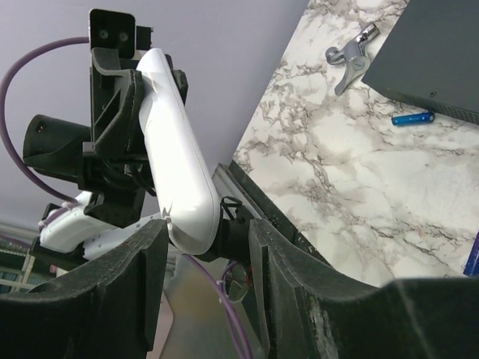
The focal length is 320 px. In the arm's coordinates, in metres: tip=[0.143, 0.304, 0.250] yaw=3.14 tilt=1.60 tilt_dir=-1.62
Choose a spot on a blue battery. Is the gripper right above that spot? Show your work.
Blue battery: at (425, 118)
Where the gripper would land: (208, 227)
Gap right in the picture ≈ 0.054 m
Gap up in the picture ≈ 0.181 m
Picture right, in the arm's axes = (cos(yaw), sin(yaw)) = (cos(3.14), sin(3.14)) = (-1.000, 0.002)
Picture up, in the arm's axes = (-sin(yaw), cos(yaw)) = (-0.002, -1.000)
Move = gap right * picture right + gap up * picture up = 0.054 * (-1.000, 0.002) + 0.181 * (-0.002, -1.000) = (-0.054, -0.181) m
New position = tip + move = (0.143, 0.304) + (-0.054, -0.181) = (0.089, 0.123) m
Length of the move = sqrt((-0.054)^2 + (-0.181)^2) = 0.189 m
Lined up (within 0.02 m)? 0.189 >= 0.02, so no
